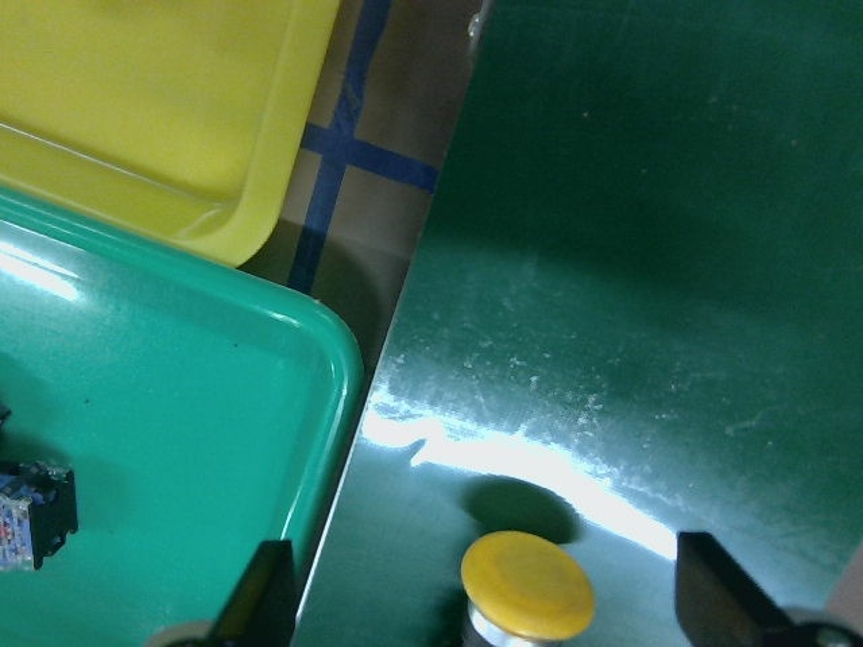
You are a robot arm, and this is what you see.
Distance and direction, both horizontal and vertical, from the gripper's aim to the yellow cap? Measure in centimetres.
right: 1.5, down: 1.7
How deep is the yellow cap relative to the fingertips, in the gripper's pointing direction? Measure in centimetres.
1.3
